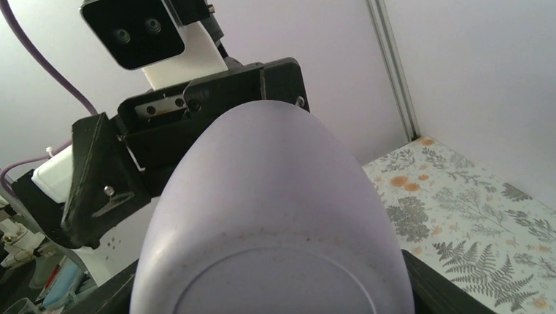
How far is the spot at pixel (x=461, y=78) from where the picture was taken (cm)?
about 60.4 centimetres
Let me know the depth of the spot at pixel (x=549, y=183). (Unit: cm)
about 52.2 centimetres
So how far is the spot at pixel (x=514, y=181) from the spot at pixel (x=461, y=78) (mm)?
about 219 millimetres
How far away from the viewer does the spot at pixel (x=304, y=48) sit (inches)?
about 30.0 inches
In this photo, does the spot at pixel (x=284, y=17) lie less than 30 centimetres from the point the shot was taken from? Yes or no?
no
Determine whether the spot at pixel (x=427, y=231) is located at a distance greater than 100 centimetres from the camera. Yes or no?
no
